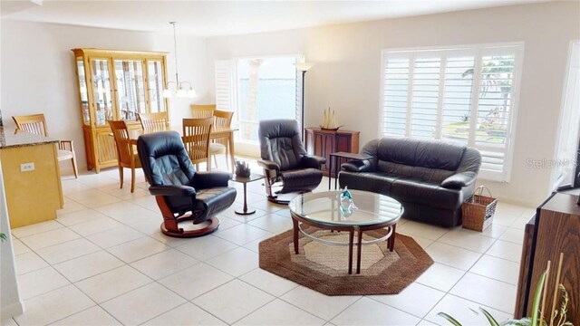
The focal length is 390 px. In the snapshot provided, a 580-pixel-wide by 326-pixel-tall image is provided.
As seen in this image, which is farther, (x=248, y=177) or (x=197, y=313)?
(x=248, y=177)

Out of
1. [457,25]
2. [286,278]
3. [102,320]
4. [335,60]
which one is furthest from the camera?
[335,60]

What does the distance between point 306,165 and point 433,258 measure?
89.8 inches

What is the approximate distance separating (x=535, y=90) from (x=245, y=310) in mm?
4179

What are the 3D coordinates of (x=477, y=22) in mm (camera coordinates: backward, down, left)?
(-4941, -1768, -2348)

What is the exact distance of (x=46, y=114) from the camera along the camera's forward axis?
6.27 m

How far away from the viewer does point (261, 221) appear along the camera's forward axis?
445 centimetres

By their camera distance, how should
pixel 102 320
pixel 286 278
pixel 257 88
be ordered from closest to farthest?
1. pixel 102 320
2. pixel 286 278
3. pixel 257 88

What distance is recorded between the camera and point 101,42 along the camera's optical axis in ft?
22.0

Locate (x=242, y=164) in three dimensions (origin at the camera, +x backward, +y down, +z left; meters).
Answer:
(-4.59, 0.02, 0.55)

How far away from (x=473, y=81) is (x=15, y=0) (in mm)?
5004

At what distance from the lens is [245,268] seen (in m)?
3.34

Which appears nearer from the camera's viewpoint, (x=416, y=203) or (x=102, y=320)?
(x=102, y=320)

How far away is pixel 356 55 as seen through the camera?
20.0ft

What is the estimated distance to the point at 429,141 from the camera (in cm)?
500

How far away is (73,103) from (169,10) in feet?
9.23

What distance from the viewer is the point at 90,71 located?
634 centimetres

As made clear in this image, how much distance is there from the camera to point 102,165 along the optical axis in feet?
21.8

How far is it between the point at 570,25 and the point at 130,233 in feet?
17.3

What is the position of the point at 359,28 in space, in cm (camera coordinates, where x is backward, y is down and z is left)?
(-600, -205, -106)

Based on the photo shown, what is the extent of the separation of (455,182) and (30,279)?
13.1ft

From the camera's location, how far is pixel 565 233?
5.13 ft

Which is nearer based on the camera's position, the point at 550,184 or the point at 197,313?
the point at 197,313
